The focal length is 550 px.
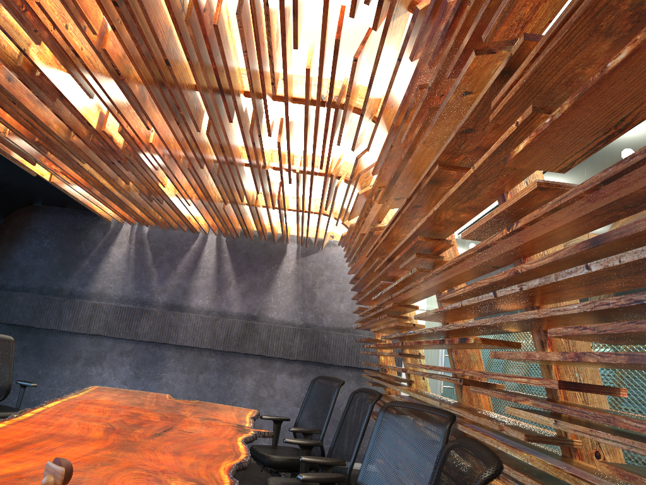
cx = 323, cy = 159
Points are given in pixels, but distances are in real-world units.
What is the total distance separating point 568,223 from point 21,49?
3133mm

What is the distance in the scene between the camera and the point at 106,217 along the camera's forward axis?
8124 mm

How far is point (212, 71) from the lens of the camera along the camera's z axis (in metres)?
3.47

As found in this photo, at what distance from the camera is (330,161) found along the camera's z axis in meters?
4.63

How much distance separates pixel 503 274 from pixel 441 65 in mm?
915

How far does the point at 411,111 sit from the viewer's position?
296 cm

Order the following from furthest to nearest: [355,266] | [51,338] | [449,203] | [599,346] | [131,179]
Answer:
[51,338] > [355,266] > [131,179] > [599,346] > [449,203]

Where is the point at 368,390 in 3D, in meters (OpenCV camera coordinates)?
(0.33, 1.65, 3.95)

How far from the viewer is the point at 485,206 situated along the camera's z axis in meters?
2.52

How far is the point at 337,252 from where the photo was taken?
8.51 m

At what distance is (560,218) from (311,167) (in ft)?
10.5

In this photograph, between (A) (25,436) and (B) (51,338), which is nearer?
(A) (25,436)

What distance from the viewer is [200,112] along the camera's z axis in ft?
13.7

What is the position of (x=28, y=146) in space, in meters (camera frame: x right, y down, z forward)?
(-2.84, -0.12, 5.35)

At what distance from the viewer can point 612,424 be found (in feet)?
4.49

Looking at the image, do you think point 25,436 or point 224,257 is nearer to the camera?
point 25,436

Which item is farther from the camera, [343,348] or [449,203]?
[343,348]

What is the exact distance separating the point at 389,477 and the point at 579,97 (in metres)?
2.39

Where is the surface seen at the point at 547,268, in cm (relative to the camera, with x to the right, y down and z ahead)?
(67, 32, 164)

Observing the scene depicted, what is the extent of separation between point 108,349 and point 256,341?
83.1 inches

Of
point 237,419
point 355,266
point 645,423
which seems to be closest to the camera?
point 645,423

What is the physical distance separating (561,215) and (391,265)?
248 cm

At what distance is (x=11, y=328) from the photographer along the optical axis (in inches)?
313
